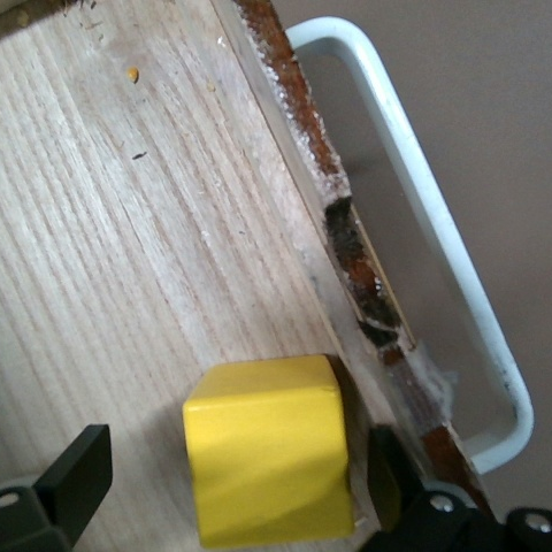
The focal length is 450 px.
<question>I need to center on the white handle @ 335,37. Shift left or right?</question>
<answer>Right</answer>
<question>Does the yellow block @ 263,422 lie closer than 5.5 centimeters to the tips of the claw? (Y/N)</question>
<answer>Y</answer>
